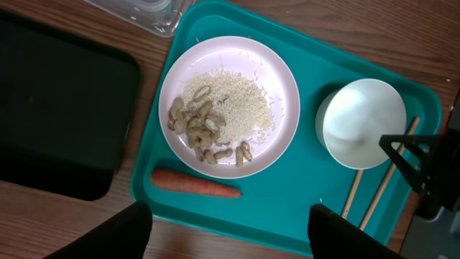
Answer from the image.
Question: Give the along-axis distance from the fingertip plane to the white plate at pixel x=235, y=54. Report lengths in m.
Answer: about 0.250 m

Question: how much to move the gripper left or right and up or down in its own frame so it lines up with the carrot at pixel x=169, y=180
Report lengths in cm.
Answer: left by 7.9 cm; down by 12.1 cm

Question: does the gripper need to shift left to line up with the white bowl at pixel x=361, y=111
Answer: no

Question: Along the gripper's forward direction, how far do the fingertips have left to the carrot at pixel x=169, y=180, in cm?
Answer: about 17.5 cm

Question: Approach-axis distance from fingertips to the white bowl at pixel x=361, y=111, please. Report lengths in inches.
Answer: about 9.9 in

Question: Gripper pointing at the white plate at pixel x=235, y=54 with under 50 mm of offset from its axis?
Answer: yes

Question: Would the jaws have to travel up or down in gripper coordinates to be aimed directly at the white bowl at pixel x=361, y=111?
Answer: down

